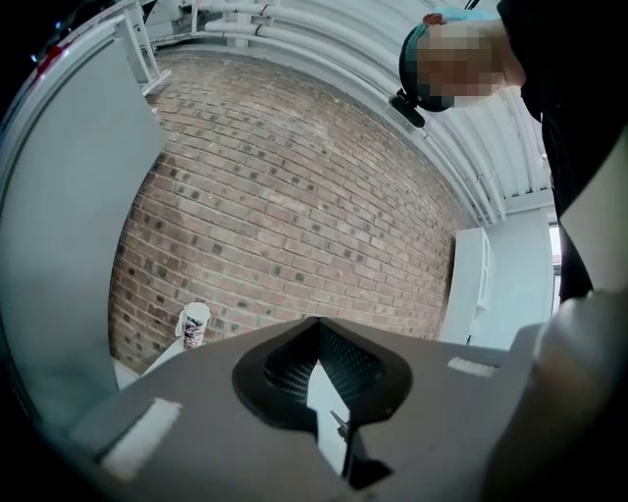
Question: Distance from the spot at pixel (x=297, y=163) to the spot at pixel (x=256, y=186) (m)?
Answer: 0.231 metres

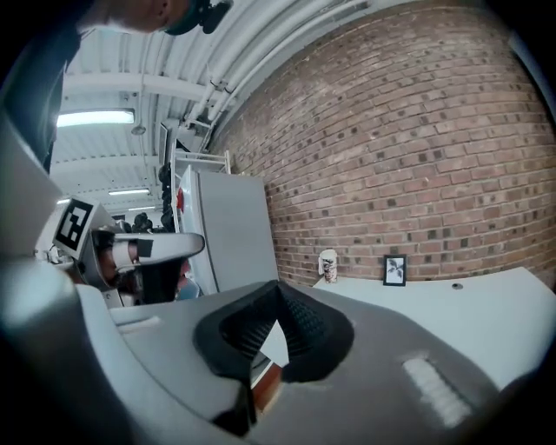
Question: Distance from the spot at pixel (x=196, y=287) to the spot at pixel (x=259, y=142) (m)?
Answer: 1.222 metres

